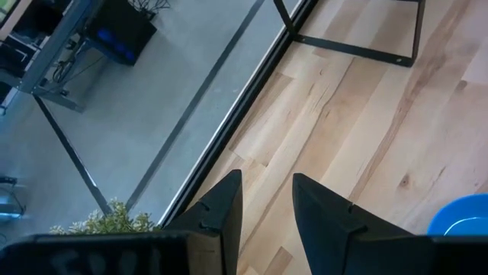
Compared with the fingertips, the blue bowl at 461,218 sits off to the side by 21.8cm to the right.
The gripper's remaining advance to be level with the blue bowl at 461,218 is 12.0cm.
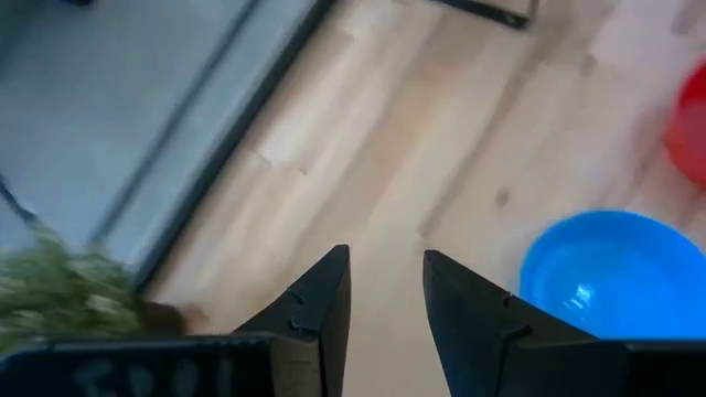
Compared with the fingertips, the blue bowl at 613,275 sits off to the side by 19.1cm to the right.
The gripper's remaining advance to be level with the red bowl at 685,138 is 15.7cm.
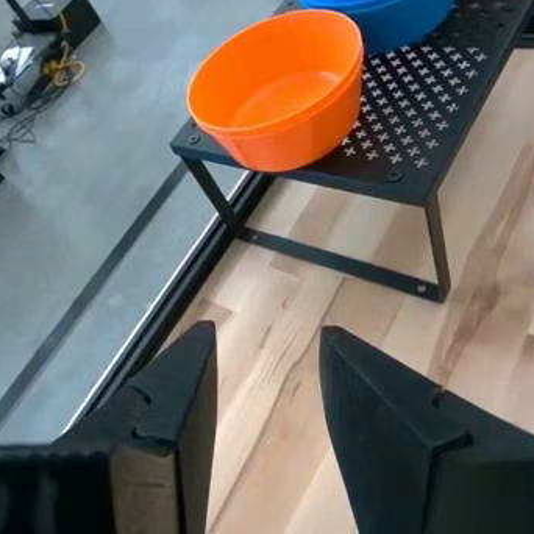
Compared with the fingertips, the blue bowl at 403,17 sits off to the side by 10.9cm to the right.
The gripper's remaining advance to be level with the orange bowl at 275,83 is 30.7cm.
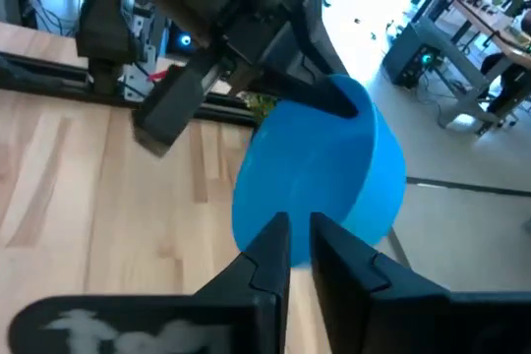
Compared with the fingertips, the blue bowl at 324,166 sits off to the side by 2.3cm to the right.
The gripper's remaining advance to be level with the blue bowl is 11.6cm.
